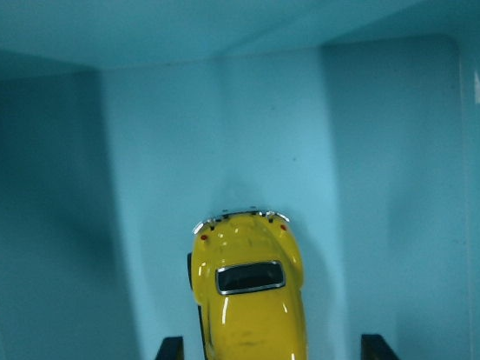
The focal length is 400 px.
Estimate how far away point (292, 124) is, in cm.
17.6
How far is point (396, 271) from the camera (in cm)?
18.8
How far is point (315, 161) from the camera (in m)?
0.179
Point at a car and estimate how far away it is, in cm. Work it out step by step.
Pixel: (244, 260)
Endpoints: (199, 322), (303, 311)
Apparent span = √((303 - 199)² + (322 - 311)²) = 105 px
Real span ≈ 4.0 cm
Distance = focal length × real span / apparent span = 400 × 4.0 / 105 = 15.2 cm
